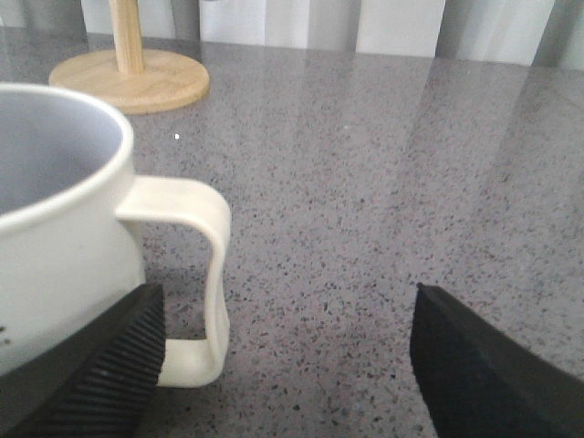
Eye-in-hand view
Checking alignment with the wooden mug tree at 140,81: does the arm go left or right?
left
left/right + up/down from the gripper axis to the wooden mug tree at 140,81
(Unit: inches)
left: 5.1 in; up: 1.5 in
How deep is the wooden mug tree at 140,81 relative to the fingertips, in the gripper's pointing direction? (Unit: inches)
about 11.7 in
